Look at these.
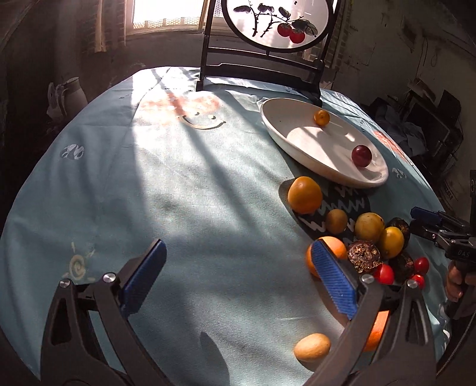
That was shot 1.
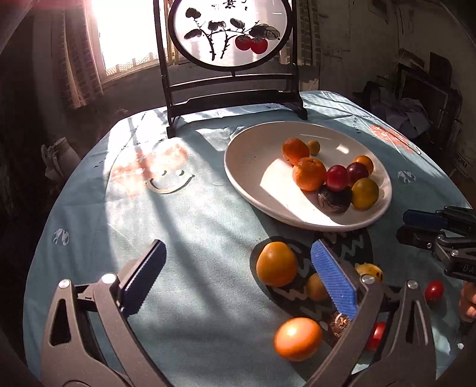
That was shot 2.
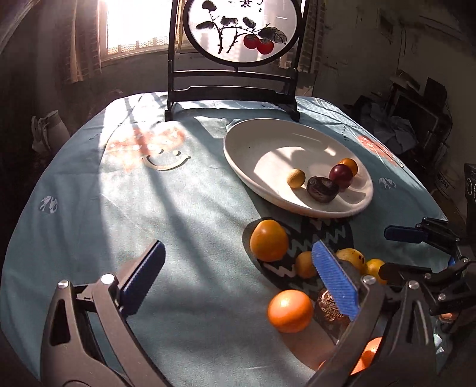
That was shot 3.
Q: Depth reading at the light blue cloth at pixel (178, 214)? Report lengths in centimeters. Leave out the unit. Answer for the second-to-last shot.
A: 22
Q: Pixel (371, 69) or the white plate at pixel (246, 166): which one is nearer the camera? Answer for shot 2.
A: white plate at pixel (246, 166)
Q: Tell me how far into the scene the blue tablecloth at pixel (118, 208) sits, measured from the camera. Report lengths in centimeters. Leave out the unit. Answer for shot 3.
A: 19
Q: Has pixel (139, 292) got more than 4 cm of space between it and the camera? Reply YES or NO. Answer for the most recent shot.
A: YES
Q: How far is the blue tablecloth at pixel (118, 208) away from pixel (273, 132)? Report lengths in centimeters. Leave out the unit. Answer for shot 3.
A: 30
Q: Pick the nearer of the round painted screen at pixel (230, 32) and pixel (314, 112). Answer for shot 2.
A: round painted screen at pixel (230, 32)
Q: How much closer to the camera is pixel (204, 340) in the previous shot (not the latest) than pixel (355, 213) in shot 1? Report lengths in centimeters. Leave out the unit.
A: 9
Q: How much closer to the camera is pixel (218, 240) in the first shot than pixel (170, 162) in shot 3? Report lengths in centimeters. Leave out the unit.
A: 11
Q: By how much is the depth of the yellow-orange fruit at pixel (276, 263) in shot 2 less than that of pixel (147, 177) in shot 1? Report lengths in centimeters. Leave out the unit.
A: 4
